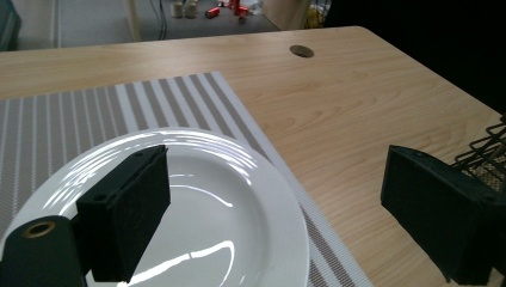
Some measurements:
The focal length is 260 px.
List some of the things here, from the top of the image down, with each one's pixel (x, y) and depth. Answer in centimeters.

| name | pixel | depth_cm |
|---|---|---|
| red metal object | [214, 12] | 222.7 |
| gray striped placemat | [38, 134] | 27.5 |
| white plate | [230, 219] | 23.2 |

